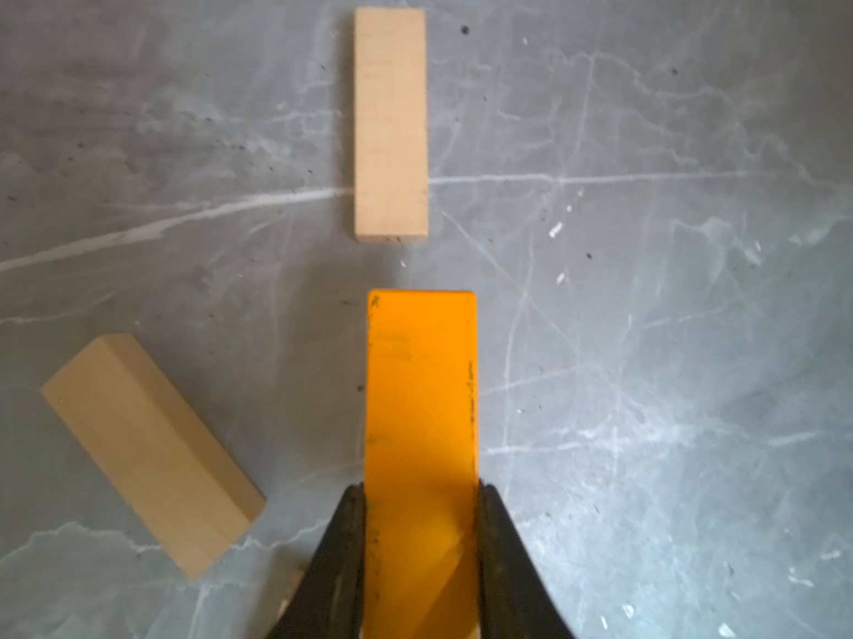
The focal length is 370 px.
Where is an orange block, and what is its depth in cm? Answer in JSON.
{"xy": [422, 402], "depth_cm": 8.7}
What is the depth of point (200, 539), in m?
0.113
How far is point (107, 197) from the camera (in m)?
0.133
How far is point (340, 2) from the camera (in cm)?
13.6
